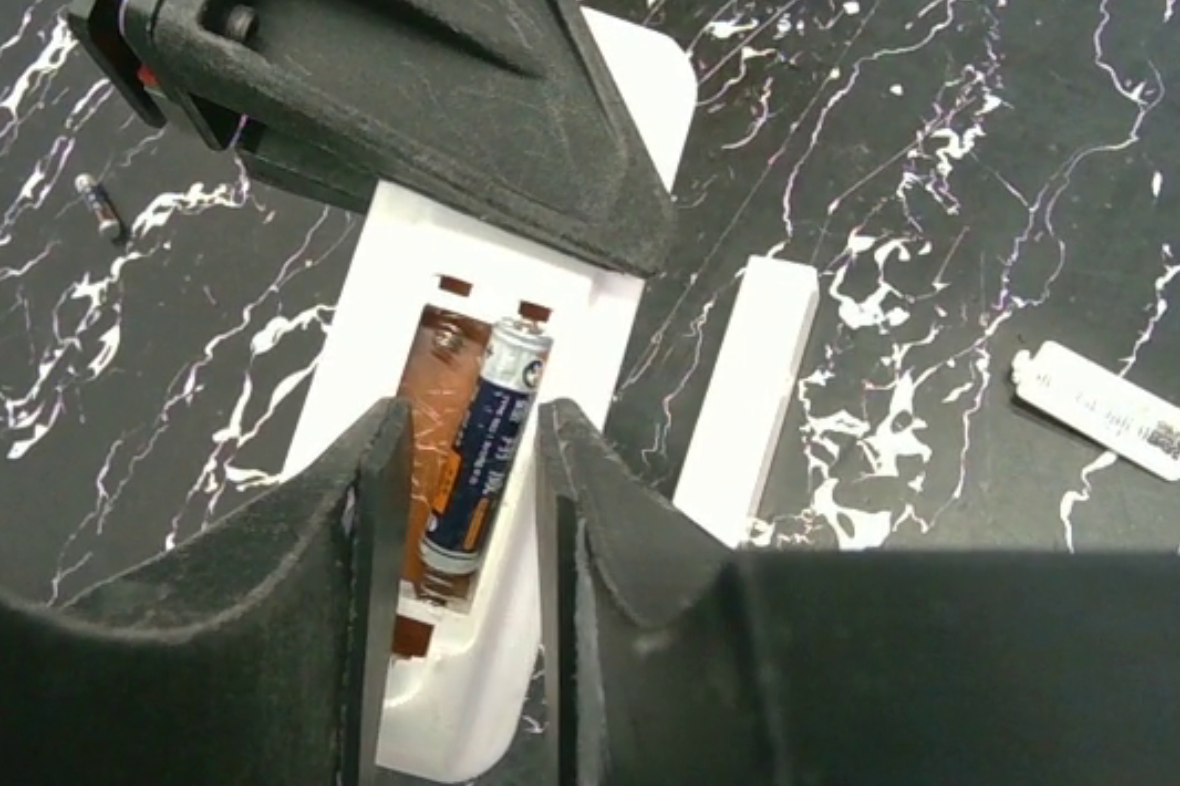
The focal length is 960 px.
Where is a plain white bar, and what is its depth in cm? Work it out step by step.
Pixel: (767, 335)
Edge pixels: (709, 388), (785, 411)
Size in the image = √((785 − 709)² + (411 − 388)²) = 79 px
Actual size ≈ 2.7 cm
Distance = focal length × actual size ÷ size in the image = 960 × 2.7 ÷ 79 = 32.8 cm
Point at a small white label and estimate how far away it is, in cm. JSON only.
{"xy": [1065, 386], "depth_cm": 32.9}
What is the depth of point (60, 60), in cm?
56.0
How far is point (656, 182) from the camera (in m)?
0.155
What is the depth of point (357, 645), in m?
0.103
